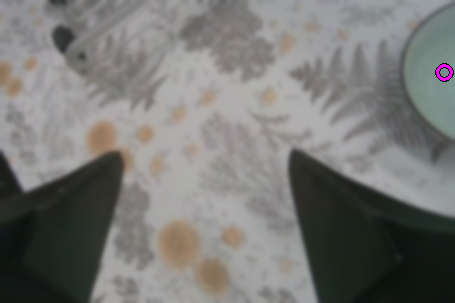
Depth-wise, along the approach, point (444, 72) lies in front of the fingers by 10.3 cm.
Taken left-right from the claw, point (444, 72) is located 18.3 cm right.
